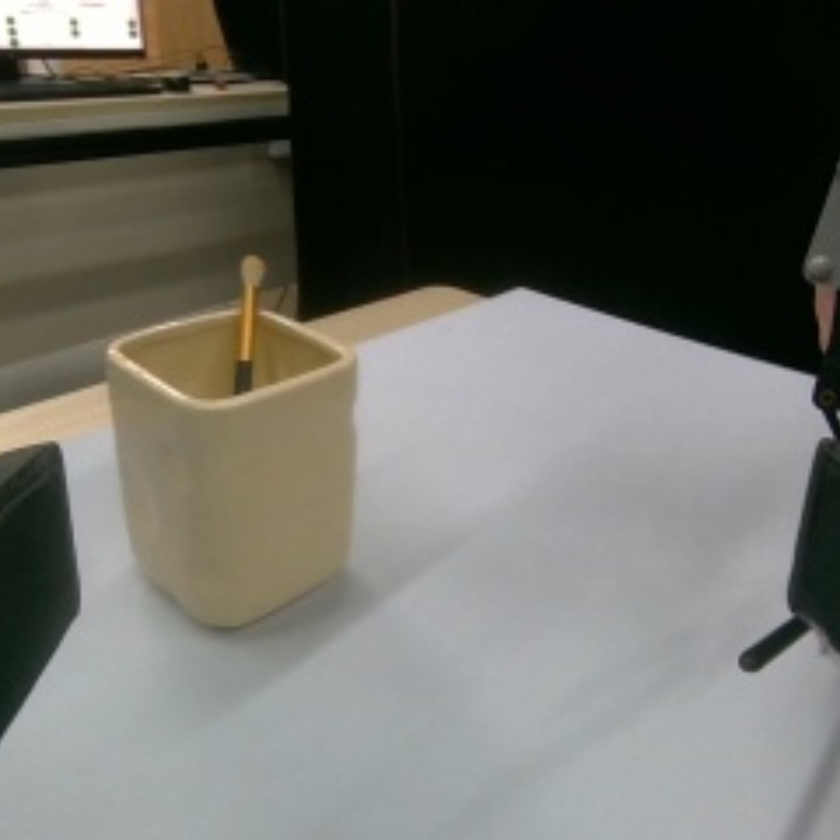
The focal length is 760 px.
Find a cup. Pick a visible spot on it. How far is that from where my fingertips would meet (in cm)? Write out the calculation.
Where the fingertips would meet: at (425, 464), depth: about 11.2 cm
Cup: at (232, 460), depth: about 27.1 cm
Forward = object depth - fingertip depth = 27.1 - 11.2 = 15.9 cm
Right of the fingertips: about -5.3 cm
Down from the fingertips: about 0.8 cm
Straight-line distance = sqrt(forward^2 + right^2 + down^2) = sqrt(15.9^2 + (-5.3)^2 + 0.8^2) = 16.8 cm
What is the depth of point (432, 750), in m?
0.27
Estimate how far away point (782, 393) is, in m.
0.54
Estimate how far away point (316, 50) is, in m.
1.36
